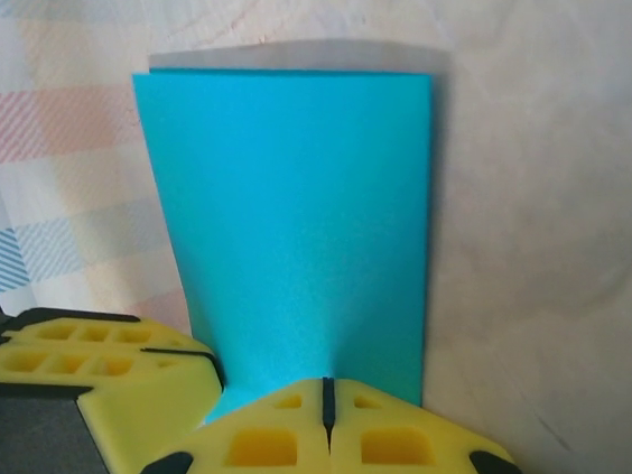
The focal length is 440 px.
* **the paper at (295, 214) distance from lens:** 8.7 centimeters.
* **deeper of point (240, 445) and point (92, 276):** Point (92, 276).
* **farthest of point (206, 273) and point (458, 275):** Point (206, 273).
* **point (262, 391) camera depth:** 12.4 centimeters.
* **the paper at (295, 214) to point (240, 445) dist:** 4.2 centimeters.
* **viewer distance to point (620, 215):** 4.6 centimeters.
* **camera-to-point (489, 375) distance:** 6.4 centimeters.
